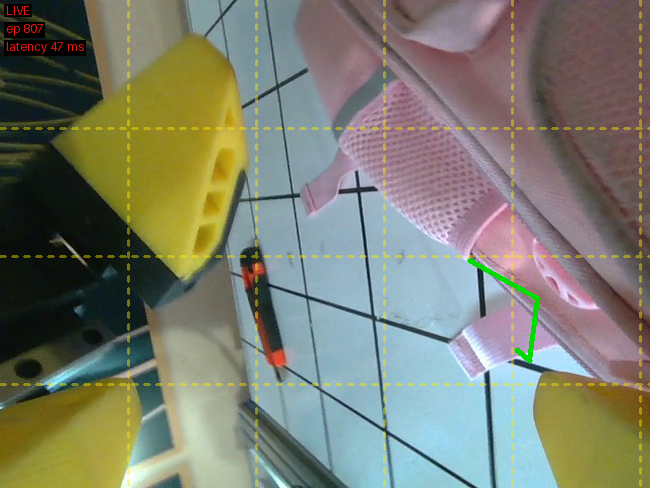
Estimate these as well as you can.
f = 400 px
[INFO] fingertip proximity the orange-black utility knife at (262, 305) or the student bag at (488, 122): the student bag
